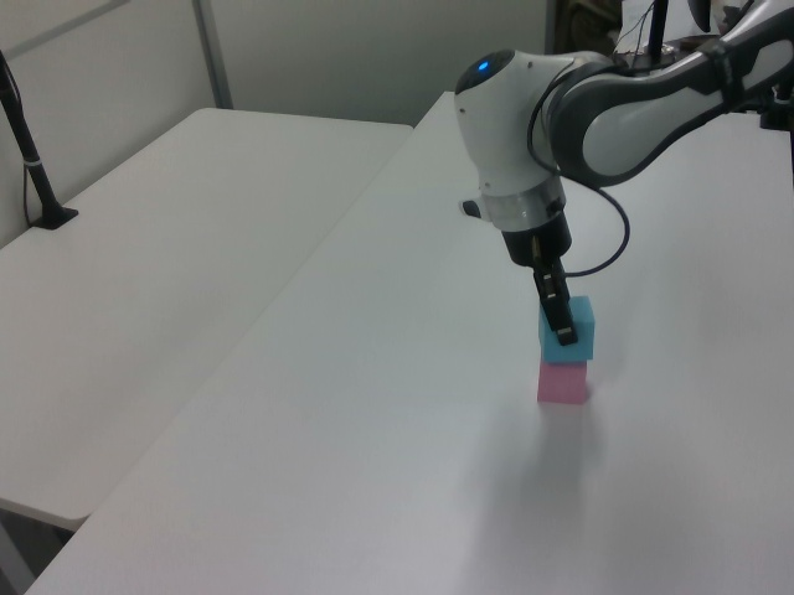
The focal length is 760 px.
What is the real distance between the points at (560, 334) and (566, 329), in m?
0.010
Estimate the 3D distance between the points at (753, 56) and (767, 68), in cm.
2.0
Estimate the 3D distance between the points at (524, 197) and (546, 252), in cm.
7.9
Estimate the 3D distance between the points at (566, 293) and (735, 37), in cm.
32.9
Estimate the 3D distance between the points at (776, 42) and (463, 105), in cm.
29.2
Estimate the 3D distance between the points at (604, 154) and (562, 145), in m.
0.041
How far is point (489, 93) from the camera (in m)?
0.756
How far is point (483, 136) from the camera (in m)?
0.782
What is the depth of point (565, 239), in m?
0.864
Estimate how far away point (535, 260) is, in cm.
86.5
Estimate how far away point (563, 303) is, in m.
0.860
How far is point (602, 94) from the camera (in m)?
0.689
